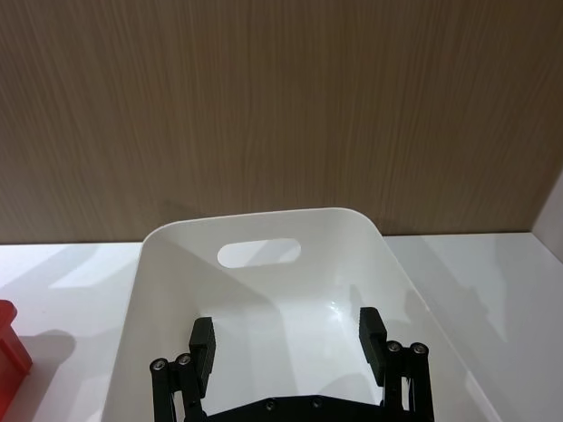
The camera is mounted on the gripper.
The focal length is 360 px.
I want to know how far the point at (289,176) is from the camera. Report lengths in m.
0.423 metres.

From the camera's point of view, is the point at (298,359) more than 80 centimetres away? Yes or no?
No.

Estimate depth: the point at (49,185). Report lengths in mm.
420 millimetres.

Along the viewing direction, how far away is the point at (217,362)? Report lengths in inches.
12.8 inches.

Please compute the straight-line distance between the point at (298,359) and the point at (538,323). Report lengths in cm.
24.8 centimetres.

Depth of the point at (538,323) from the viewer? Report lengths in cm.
36.1 centimetres.

